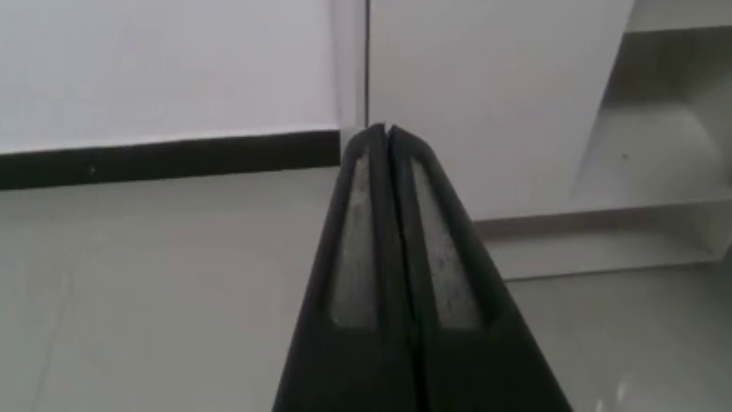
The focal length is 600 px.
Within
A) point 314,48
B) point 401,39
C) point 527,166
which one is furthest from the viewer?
point 314,48

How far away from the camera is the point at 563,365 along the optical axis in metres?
0.825

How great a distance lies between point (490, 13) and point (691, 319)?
582mm

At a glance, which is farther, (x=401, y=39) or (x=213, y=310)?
(x=213, y=310)

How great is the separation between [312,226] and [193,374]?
0.274 m

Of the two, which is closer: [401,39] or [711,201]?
[401,39]

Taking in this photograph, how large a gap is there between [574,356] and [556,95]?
15.01 inches

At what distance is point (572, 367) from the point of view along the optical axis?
32.50 inches

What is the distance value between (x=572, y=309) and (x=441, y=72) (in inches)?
17.92

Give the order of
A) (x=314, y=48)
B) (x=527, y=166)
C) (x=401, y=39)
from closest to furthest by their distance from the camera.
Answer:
(x=401, y=39)
(x=527, y=166)
(x=314, y=48)

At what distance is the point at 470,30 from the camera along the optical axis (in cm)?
57.8

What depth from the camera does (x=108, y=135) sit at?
936 millimetres

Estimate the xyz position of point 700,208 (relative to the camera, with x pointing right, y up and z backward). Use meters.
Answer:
(0.507, -0.003, -0.920)

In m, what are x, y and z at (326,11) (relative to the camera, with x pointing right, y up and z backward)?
(-0.057, 0.277, -0.826)

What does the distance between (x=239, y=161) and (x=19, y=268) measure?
0.374 metres

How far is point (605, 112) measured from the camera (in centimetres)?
91.8

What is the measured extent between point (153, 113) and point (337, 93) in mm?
295

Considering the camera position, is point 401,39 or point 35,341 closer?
point 401,39

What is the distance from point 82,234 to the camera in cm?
92.0

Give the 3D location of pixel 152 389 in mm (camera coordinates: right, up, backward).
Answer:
(-279, -237, -766)

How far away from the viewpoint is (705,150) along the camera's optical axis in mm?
870

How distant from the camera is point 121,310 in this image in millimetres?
837

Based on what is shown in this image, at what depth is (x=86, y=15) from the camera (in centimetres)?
79.6
